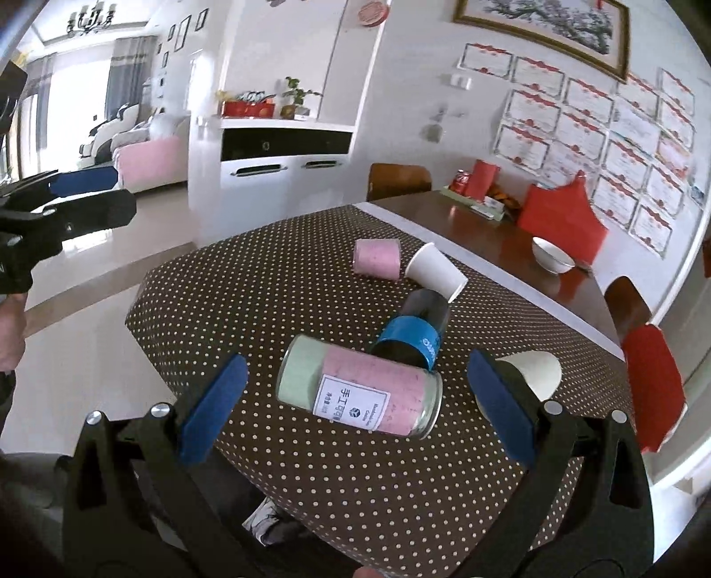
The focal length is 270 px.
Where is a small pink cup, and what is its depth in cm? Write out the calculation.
Position in the image: (376, 258)
Edges: (353, 260), (400, 260)
Apparent size = 400 - 353 = 47 px
True size: about 7.3 cm
Depth = focal length * true size / apparent size = 270 * 7.3 / 47 = 41.9 cm
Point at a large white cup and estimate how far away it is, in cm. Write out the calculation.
Position in the image: (430, 267)
Edges: (413, 256), (463, 287)
Apparent size = sqrt((463 - 413)^2 + (287 - 256)^2) = 59 px
True size: about 9.5 cm
Depth = focal length * true size / apparent size = 270 * 9.5 / 59 = 43.5 cm
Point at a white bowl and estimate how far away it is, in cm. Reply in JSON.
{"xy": [554, 259], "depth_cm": 66.9}
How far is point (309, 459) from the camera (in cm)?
19.7
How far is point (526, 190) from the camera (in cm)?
112.5
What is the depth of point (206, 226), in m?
1.302
